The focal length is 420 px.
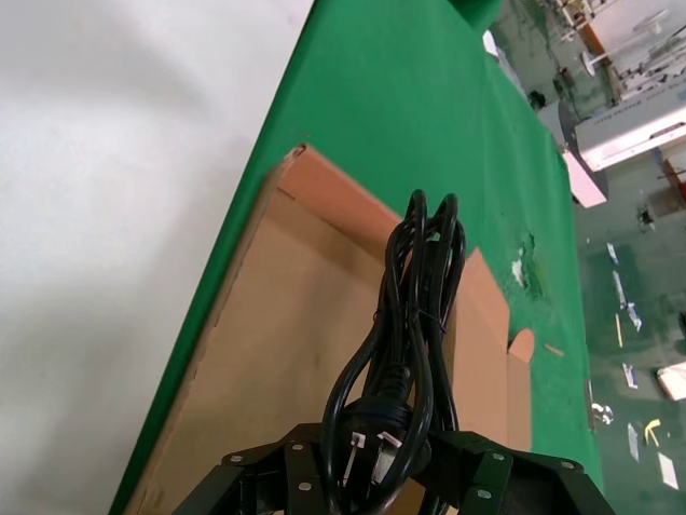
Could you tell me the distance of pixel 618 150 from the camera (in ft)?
8.733

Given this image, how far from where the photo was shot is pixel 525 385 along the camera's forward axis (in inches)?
19.37

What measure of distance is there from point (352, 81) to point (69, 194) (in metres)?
0.310

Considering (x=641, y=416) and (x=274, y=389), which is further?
(x=641, y=416)

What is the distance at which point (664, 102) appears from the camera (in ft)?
8.097

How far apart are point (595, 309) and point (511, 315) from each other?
9.640 ft

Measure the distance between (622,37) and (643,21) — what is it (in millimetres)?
232

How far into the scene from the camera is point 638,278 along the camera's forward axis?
13.012ft

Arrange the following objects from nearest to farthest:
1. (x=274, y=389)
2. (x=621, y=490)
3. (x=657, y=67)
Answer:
(x=274, y=389)
(x=621, y=490)
(x=657, y=67)

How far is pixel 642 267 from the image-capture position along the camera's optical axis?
4.204m

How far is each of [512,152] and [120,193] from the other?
61.9cm

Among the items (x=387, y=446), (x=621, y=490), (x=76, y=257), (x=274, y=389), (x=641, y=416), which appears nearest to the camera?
(x=387, y=446)

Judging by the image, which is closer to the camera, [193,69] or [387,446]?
[387,446]

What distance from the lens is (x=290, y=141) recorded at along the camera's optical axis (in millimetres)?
358

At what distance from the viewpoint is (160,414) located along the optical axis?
224 millimetres

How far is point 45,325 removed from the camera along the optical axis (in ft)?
0.657

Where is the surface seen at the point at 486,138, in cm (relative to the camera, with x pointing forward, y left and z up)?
(63.6, -21.7, 17.9)

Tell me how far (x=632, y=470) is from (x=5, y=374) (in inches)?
128.79

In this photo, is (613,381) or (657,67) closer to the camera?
(613,381)

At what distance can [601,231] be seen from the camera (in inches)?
143.71

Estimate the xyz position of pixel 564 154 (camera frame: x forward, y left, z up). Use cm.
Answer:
(262.0, -138.7, 64.1)

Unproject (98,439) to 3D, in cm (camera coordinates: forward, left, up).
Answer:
(20.1, 11.7, -8.8)

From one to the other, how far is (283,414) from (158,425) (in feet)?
0.268
